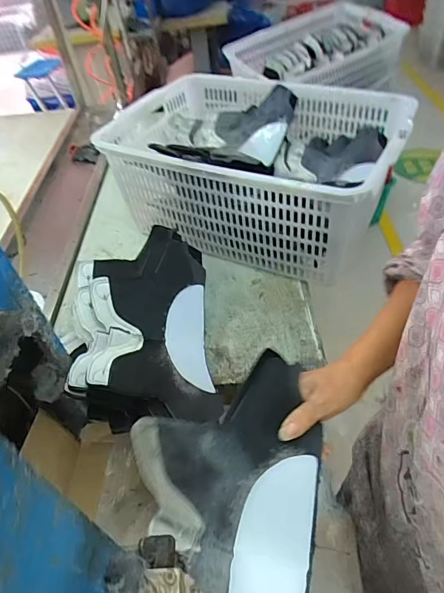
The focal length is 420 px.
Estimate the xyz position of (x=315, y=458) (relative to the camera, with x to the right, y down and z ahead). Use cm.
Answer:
(9.1, 15.7, 40.4)

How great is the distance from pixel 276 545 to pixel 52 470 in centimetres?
37.5

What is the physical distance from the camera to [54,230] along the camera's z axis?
106.1 cm

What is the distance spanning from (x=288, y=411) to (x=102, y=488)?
404 mm

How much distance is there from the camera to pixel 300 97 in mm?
957

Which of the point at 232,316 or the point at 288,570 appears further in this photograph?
the point at 232,316

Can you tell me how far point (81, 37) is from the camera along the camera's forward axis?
1.690 m

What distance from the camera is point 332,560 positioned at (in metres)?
0.565

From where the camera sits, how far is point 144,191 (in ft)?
2.914

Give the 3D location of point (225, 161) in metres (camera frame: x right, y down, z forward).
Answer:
(0.006, -0.233, 0.717)

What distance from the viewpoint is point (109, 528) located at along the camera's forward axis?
0.615 m

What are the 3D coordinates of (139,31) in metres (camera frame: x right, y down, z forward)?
(-0.459, -1.473, 2.318)

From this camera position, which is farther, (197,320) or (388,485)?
(197,320)

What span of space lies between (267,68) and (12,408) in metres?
1.522

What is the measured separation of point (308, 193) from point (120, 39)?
1.940 meters

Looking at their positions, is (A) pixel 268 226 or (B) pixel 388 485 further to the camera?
(A) pixel 268 226

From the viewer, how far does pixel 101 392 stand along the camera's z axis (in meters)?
0.585

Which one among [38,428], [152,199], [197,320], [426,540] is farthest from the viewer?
[152,199]

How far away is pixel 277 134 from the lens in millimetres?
924

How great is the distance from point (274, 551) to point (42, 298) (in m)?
0.694

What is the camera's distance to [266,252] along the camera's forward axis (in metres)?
0.814

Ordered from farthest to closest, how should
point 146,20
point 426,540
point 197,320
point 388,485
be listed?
point 146,20
point 197,320
point 388,485
point 426,540

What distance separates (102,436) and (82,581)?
557 mm
